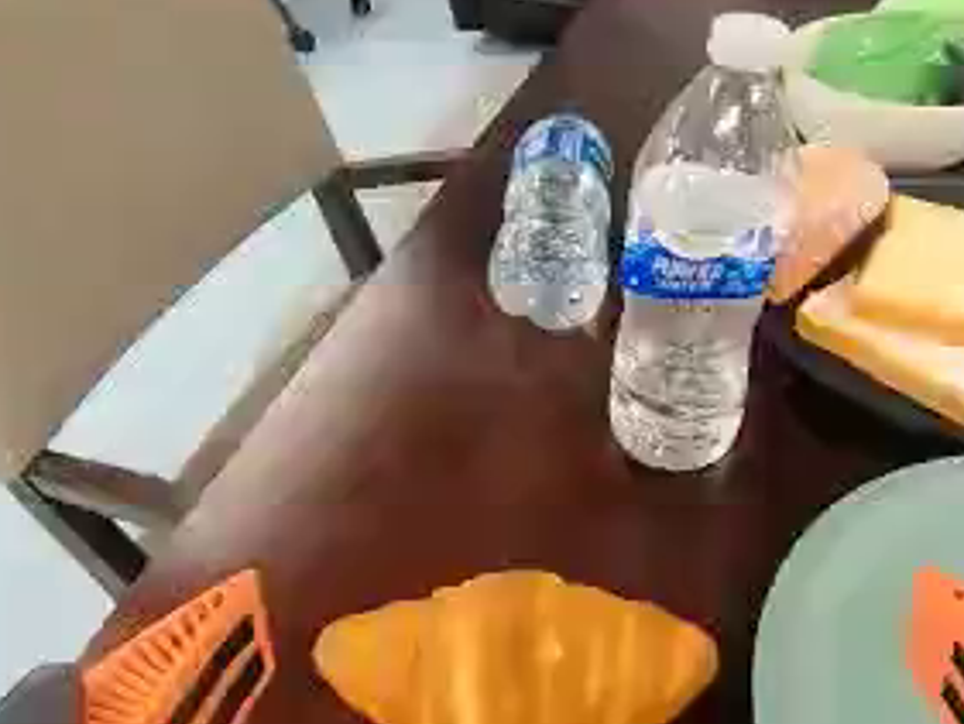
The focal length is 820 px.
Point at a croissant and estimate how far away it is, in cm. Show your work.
Location: (512, 670)
Edges: (320, 670), (715, 670)
Size in the image = 715 - 320 = 395 px
Actual size ~ 13.9 cm
Depth = focal length * actual size / size in the image = 820 * 13.9 / 395 = 28.9 cm
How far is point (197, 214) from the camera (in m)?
0.67
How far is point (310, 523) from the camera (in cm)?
35.9
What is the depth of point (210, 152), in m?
0.67
